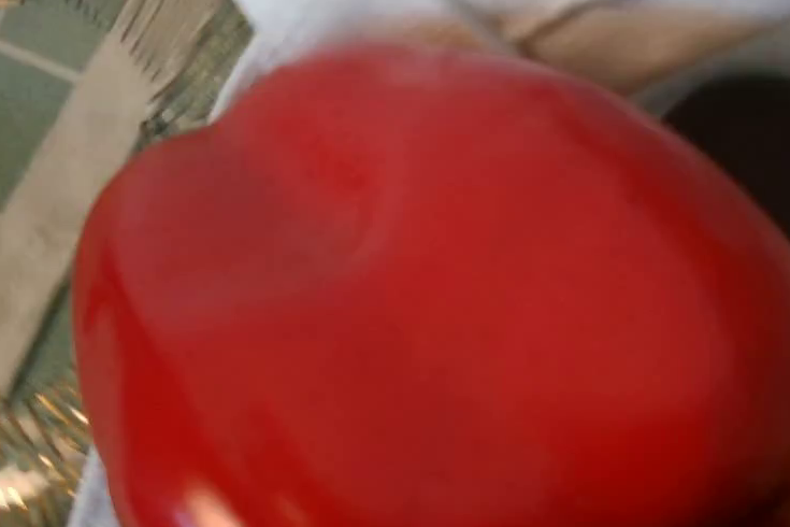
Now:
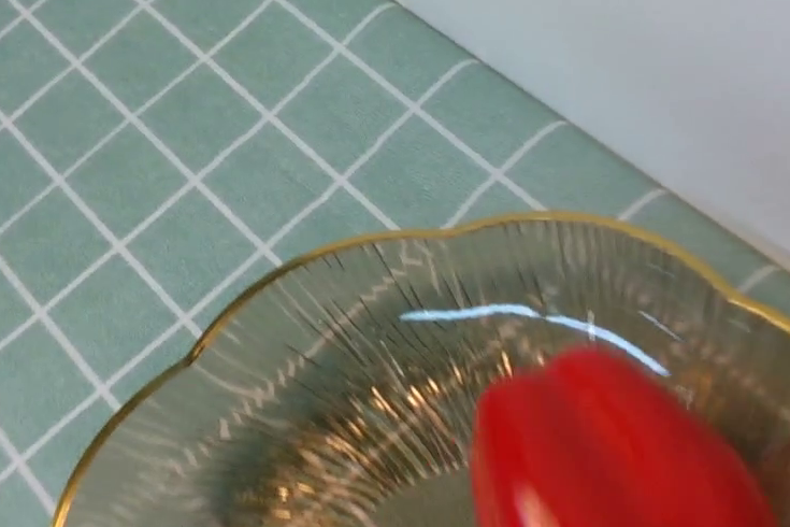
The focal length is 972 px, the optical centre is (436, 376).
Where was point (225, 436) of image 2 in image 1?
out of view
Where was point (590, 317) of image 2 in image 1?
out of view
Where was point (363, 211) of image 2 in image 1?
out of view
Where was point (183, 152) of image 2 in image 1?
out of view
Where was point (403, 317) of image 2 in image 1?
out of view
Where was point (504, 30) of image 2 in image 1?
out of view
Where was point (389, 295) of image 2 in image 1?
out of view
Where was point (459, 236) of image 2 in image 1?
out of view
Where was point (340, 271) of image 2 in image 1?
out of view
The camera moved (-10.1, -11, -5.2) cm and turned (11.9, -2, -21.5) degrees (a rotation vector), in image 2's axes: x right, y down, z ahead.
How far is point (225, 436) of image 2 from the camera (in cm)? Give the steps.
Match in image 1: out of view, so can't triangulate
Estimated depth ≈ 34.4 cm
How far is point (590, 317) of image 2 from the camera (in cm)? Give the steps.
Match in image 1: out of view, so can't triangulate
Estimated depth ≈ 33.7 cm
